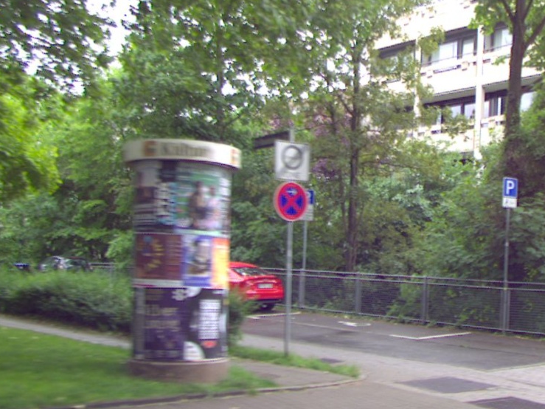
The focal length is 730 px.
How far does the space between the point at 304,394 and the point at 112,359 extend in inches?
111

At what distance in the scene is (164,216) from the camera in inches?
352

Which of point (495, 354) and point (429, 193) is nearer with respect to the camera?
point (495, 354)

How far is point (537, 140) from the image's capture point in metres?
17.6

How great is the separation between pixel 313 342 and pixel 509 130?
787cm

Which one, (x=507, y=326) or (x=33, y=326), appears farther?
(x=507, y=326)

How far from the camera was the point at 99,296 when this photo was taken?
50.8 ft

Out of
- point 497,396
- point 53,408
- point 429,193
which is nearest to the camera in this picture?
point 53,408

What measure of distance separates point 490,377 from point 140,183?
18.4 ft

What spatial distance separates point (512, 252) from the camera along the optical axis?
17.8m

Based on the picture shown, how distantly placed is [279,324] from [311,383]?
8.36m

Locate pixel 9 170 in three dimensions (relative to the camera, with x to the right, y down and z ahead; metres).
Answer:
(-7.17, -0.83, 21.05)

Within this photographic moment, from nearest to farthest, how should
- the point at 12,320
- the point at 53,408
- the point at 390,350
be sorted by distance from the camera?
the point at 53,408 → the point at 390,350 → the point at 12,320

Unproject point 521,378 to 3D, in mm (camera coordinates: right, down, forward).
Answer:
(3643, 2429, 10244)

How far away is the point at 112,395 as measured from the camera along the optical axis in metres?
7.68

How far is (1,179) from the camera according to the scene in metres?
23.0

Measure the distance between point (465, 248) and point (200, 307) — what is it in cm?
1201

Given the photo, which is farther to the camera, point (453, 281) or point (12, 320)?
point (453, 281)

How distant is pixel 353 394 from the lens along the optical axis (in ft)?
27.8

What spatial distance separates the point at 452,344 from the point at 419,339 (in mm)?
819

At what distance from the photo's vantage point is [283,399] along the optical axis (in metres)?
7.91

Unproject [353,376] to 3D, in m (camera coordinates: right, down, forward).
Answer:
(1.11, 2.26, 9.76)

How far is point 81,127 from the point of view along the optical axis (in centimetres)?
3268
